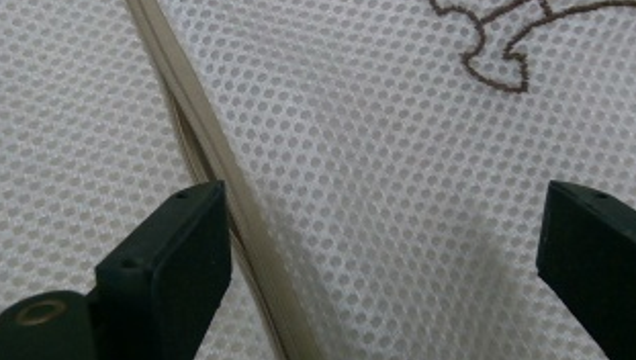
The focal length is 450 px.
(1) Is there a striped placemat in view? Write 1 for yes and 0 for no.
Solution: 0
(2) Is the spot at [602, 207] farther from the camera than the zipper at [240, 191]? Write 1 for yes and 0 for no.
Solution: 0
